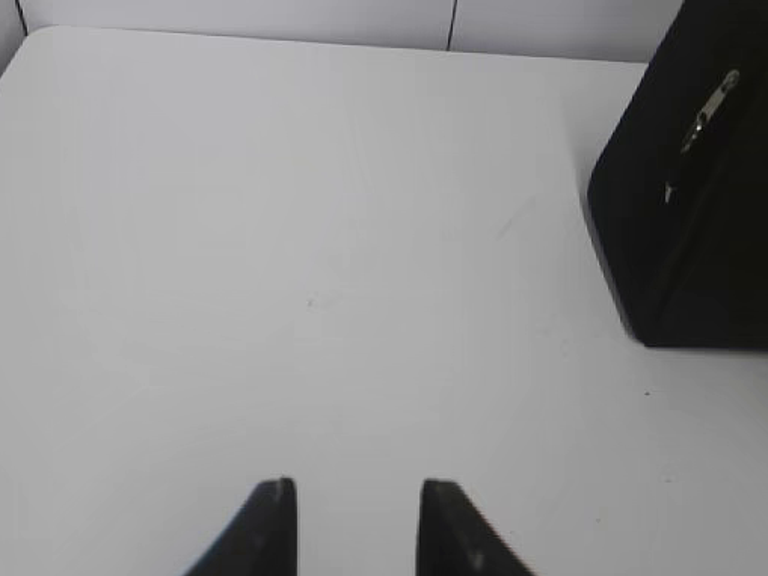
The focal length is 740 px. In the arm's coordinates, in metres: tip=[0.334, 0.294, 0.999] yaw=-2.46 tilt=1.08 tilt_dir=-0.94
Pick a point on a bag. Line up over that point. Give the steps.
Bag: at (706, 189)
Where the gripper would land: below the image
Offset right in the image ≈ 0.185 m
Offset up in the image ≈ 0.249 m
Image right, in the arm's axes = (cos(yaw), sin(yaw)) = (cos(-2.46), sin(-2.46)) = (-0.777, -0.630)
Image up, in the arm's axes = (-sin(yaw), cos(yaw)) = (0.630, -0.777)
Move = offset right × image right + offset up × image up = 0.185 × (-0.777, -0.630) + 0.249 × (0.630, -0.777) = (0.013, -0.310) m
Target = tip + move = (0.334, 0.294) + (0.013, -0.310) = (0.347, -0.016) m
Length of the move = √(0.013² + (-0.310)²) = 0.310 m
Lined up before the move (within 0.02 m)? 0.310 ≥ 0.02, so no
